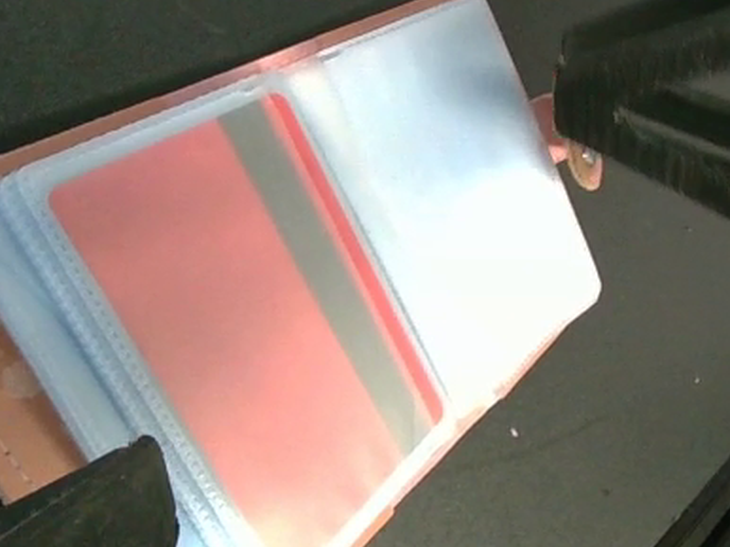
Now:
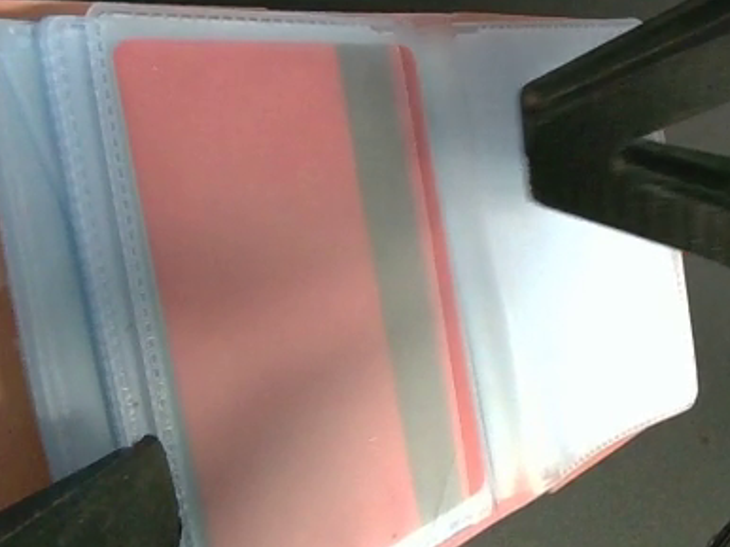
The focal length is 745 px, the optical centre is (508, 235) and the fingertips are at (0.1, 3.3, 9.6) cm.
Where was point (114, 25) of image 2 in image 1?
[40, 180]
